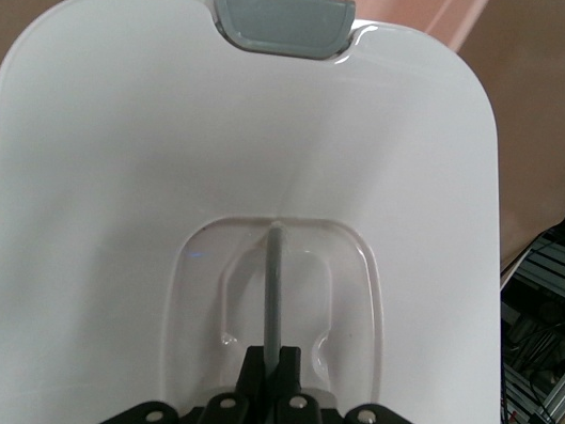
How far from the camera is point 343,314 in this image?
7.64 inches

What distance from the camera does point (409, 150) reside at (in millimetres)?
192

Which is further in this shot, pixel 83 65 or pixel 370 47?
pixel 370 47

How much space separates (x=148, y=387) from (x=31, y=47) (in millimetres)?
142

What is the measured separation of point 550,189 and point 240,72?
80.8 cm

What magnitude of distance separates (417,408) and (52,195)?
183 mm

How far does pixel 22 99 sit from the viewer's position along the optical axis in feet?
0.51

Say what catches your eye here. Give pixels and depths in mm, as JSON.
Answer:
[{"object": "handle", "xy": [272, 286], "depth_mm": 164}]

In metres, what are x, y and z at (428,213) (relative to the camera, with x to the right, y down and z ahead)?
(0.070, 0.001, 0.194)

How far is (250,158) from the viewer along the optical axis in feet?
0.60

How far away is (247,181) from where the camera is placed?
0.18 meters

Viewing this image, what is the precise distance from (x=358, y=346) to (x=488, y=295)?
6.7 centimetres

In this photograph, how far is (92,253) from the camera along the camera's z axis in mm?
171

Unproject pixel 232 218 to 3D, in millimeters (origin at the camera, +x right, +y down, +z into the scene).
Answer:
(-22, 3, 186)

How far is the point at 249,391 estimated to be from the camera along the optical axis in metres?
0.13

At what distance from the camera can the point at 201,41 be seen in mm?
167

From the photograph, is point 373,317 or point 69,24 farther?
point 373,317

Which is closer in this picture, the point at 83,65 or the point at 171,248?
the point at 83,65
